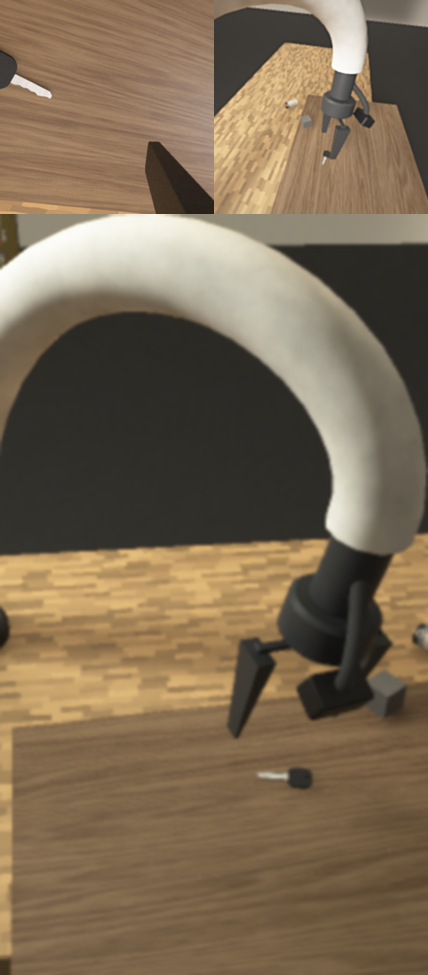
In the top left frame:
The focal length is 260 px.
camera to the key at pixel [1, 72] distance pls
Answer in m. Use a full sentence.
Relative to the camera, the key at pixel [1, 72] sits at a depth of 0.164 m.
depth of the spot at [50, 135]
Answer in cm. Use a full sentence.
The distance between the lens and the spot at [50, 135] is 19.8 cm.
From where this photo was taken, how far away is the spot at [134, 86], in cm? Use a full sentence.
From the viewpoint of this photo, the spot at [134, 86] is 19.3 cm away.
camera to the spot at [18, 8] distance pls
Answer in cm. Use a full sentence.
From the lens, the spot at [18, 8] is about 15.1 cm away.
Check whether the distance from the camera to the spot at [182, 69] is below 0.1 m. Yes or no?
No.
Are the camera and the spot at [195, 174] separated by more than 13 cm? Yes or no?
Yes.
